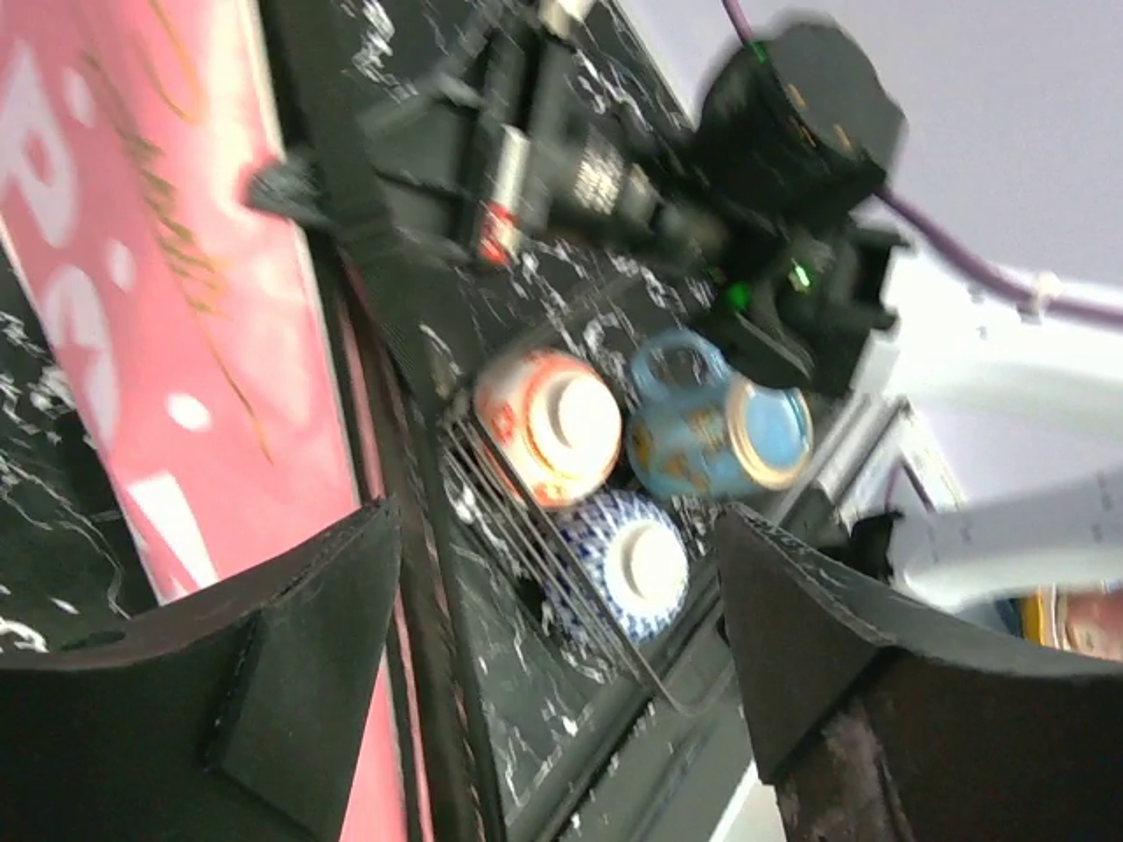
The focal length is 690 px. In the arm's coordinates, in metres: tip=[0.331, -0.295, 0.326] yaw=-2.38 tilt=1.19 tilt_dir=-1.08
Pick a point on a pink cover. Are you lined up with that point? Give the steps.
Pink cover: at (172, 297)
Where the gripper would land if it went straight down: (266, 561)
Error right in the picture ≈ -0.074 m
Error up in the picture ≈ 0.089 m
Picture right, in the arm's axes = (cos(yaw), sin(yaw)) = (cos(-2.38), sin(-2.38)) = (-0.724, -0.690)
Picture up, in the arm's axes = (-sin(yaw), cos(yaw)) = (0.690, -0.724)
Move = error right · picture right + error up · picture up = -0.074 · (-0.724, -0.690) + 0.089 · (0.690, -0.724) = (0.115, -0.013) m
Goal = tip + move = (0.331, -0.295) + (0.115, -0.013) = (0.446, -0.308) m
Distance to move = √(0.115² + (-0.013)²) = 0.116 m
Lined up (within 0.02 m)? 0.116 ≥ 0.02, so no
